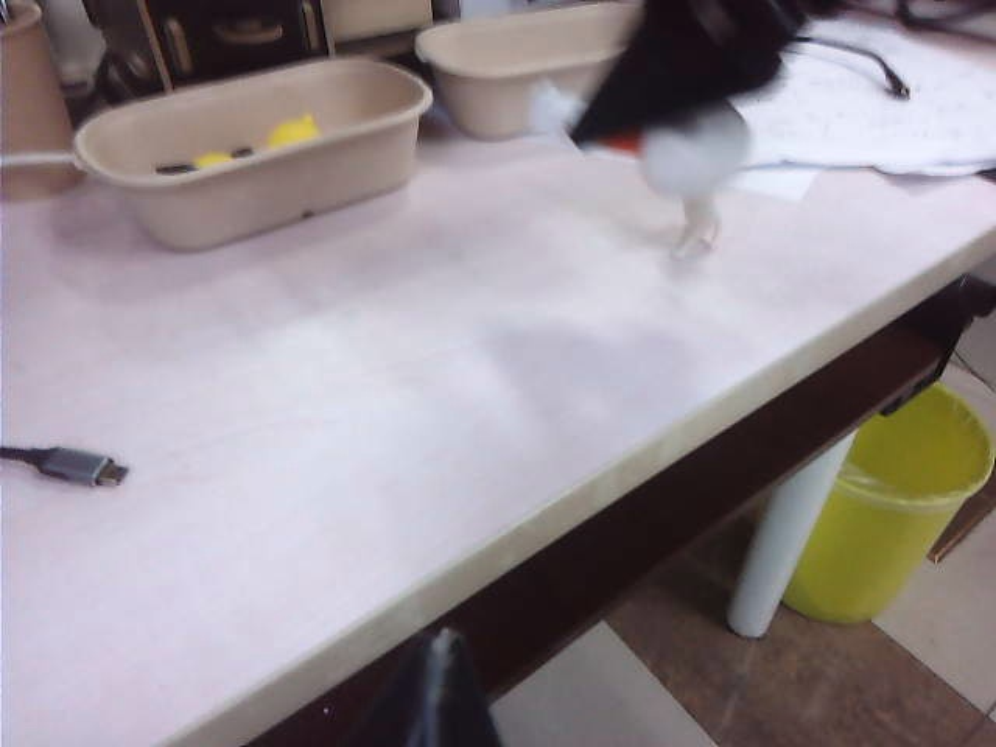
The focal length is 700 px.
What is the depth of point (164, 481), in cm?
25.7
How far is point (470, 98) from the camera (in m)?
0.45
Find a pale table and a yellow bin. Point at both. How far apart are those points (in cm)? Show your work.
Pale table: pixel (389, 405), depth ~ 28.5 cm
Yellow bin: pixel (901, 506), depth ~ 82.5 cm
Gap in the image plane ~ 52.2 cm
Depth gap = 82.5 - 28.5 = 54.0 cm
Straight-line distance = sqrt(gap in the image plane**2 + depth gap**2) = sqrt(52.2**2 + 54.0**2) = 75.1 cm
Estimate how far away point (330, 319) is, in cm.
32.8
